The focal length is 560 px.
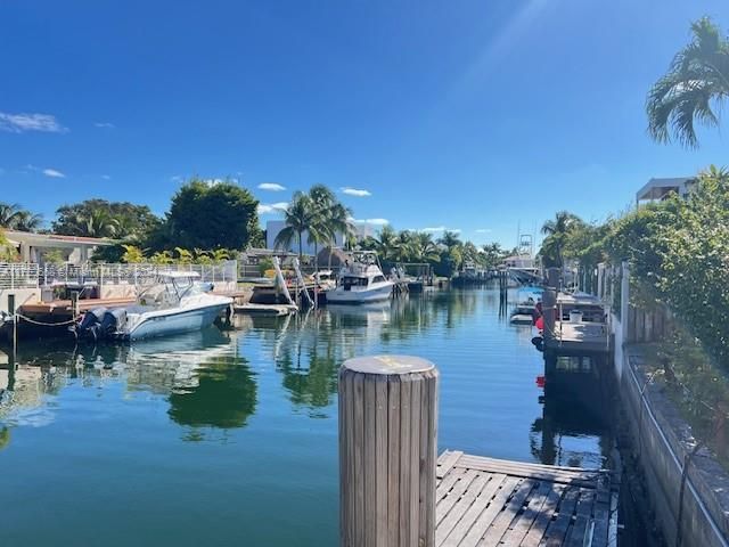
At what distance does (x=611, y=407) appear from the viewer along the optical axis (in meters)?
13.3

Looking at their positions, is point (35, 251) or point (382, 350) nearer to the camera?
point (382, 350)

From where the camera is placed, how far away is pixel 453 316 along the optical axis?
36.3 metres

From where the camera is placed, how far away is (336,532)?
7.07 meters

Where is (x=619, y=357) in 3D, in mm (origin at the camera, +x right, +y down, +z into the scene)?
(5897, 1939, 12922)

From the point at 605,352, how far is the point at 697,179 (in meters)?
4.75

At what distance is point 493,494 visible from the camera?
21.2 feet

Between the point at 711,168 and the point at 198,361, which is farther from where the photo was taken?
the point at 198,361

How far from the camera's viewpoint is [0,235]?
89.9 feet

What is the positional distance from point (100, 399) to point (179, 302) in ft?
39.7

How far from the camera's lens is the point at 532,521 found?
5.80 meters

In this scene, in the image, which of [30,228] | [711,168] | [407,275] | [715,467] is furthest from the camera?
[407,275]

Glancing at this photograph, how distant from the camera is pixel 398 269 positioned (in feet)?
221

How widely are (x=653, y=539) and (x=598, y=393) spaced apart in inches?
342

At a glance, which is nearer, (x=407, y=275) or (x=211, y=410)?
(x=211, y=410)

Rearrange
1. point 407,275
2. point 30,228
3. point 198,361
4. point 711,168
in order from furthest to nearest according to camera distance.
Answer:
point 407,275 > point 30,228 > point 198,361 > point 711,168

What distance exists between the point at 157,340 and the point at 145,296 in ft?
9.40

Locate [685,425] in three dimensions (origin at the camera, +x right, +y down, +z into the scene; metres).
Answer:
(3.78, 1.79, 6.57)

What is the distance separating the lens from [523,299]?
179 feet

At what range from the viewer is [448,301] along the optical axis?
166 feet

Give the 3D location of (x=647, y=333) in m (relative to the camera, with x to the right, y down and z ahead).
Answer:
(6.22, 1.31, 12.25)

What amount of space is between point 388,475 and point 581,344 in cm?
1272

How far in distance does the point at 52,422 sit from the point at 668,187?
49459 millimetres
